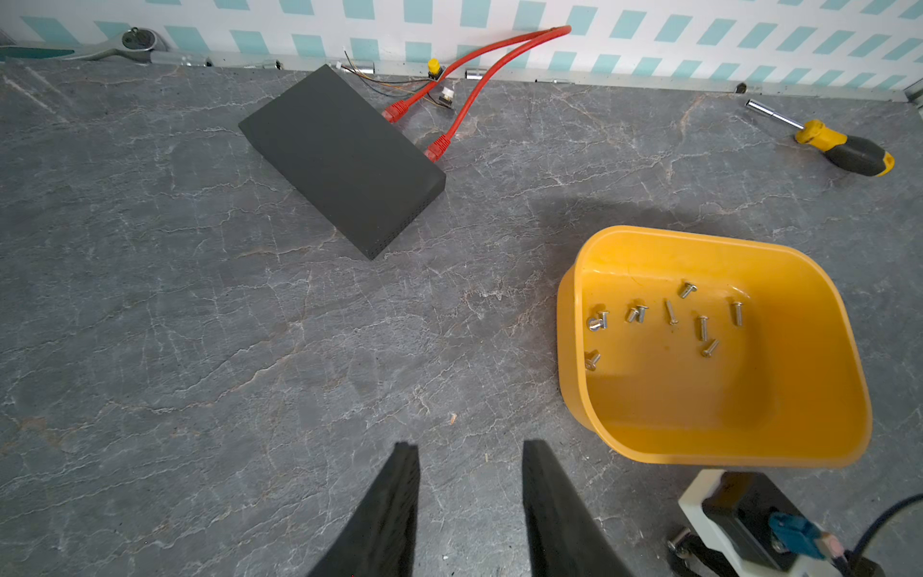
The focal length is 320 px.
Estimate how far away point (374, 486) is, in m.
0.07
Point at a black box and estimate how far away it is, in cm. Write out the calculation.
Position in the image: (344, 157)
Edges: (281, 94), (411, 221)
Span in the image = √((411 − 281)² + (221 − 94)²) = 182 px
Physical span ≈ 16.0 cm
Distance from the camera = focal length × physical span / span in the image = 320 × 16.0 / 182 = 28.1 cm
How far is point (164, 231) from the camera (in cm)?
27.1
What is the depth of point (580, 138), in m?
0.37
